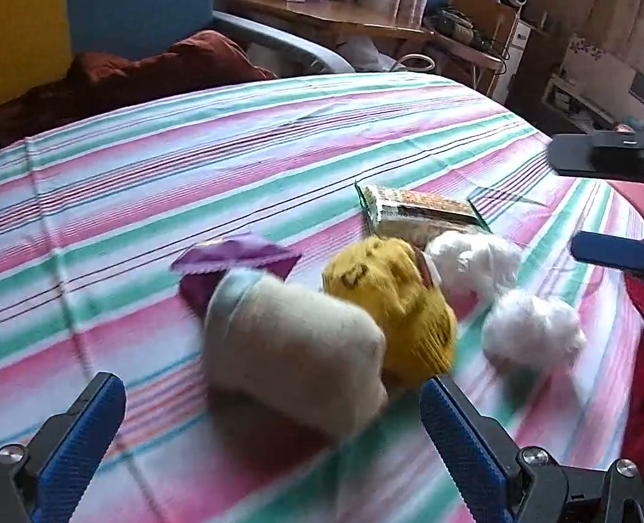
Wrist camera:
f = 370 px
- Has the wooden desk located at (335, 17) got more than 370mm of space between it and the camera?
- Yes
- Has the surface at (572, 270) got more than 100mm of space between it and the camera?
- Yes
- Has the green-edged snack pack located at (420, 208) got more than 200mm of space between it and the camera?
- Yes
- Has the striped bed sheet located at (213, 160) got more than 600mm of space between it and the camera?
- No
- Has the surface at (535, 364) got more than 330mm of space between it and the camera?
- No
